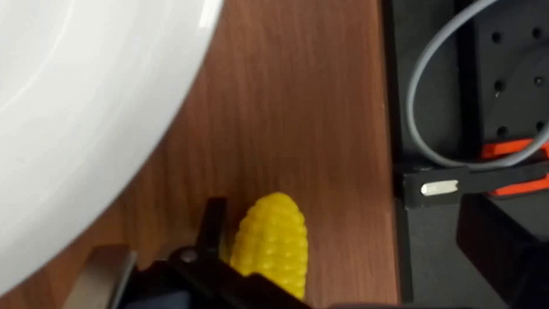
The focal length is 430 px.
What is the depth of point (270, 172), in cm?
17.3
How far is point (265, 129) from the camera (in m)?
0.171
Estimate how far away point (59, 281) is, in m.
0.159
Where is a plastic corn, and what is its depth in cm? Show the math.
Position in the image: (270, 247)
Opposite edges: (240, 224), (307, 253)
Size in pixels = √((307 - 240)² + (253 - 224)²) = 73 px
Physical size ≈ 2.7 cm
Distance from the camera = focal length · physical size / size in pixels = 430 · 2.7 / 73 = 15.9 cm
